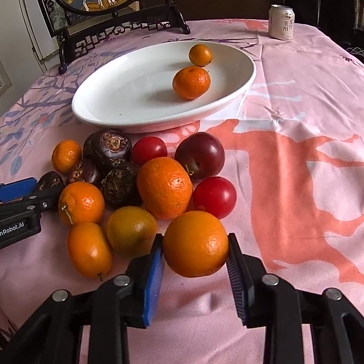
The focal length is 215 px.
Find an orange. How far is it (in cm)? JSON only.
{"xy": [196, 243], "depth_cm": 10.1}
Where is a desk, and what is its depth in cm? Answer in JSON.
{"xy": [339, 202], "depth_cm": 15.0}
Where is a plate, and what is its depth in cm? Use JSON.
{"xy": [235, 73], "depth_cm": 26.4}
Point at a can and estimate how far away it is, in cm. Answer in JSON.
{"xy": [282, 22], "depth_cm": 36.8}
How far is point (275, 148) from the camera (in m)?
0.192
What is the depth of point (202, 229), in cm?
10.5
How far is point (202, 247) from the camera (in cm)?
10.0
